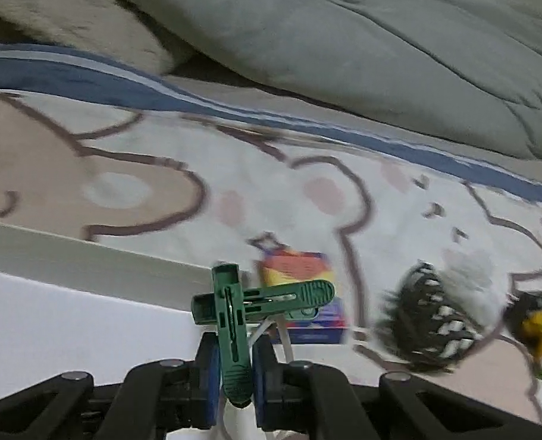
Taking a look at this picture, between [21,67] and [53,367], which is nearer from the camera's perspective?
[53,367]

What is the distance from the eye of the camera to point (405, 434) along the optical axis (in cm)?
7.5

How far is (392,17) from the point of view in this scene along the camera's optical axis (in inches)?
27.95

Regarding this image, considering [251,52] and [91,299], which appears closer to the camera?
[91,299]

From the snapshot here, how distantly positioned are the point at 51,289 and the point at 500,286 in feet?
1.53

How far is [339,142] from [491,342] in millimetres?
279

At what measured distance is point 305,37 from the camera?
2.098 feet

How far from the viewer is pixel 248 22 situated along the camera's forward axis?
592 millimetres

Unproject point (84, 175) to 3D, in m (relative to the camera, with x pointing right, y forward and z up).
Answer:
(-0.181, 0.405, 0.045)

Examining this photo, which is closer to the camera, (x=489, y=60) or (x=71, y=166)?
(x=71, y=166)

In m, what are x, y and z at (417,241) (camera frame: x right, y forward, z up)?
(0.161, 0.469, -0.023)

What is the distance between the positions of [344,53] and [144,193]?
41.2 centimetres

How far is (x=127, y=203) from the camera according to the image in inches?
15.77

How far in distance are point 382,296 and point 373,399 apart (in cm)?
32.5

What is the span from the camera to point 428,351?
347 millimetres

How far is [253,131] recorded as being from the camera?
495mm

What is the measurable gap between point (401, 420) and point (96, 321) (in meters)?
0.27

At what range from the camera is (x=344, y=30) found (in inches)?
26.37

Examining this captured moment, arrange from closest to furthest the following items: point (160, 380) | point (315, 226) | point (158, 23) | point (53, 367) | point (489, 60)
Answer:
point (160, 380) < point (53, 367) < point (315, 226) < point (158, 23) < point (489, 60)

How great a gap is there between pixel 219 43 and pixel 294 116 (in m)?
0.15

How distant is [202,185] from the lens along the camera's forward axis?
1.449 feet

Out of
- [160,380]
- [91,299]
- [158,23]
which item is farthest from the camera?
[158,23]

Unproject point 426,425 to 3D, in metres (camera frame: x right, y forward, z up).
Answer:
(0.029, 0.071, -0.037)
